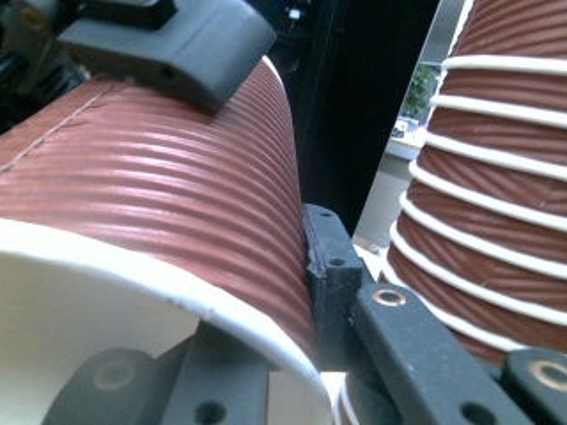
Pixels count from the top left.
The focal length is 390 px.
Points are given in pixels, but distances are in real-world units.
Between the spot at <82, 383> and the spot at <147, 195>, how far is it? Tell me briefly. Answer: 29 millimetres or so.
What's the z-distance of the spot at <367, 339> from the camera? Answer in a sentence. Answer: It's about 68 millimetres away.
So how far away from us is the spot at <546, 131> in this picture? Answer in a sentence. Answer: I'd estimate 120 millimetres.
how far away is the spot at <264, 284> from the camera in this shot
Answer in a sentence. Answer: The camera is 65 millimetres from the spot at <264, 284>.
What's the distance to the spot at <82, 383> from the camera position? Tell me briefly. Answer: 53 millimetres or so.
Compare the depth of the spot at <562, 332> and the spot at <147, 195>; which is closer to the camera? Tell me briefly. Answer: Looks like the spot at <147, 195>.
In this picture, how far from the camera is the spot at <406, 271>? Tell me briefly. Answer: Roughly 152 millimetres.
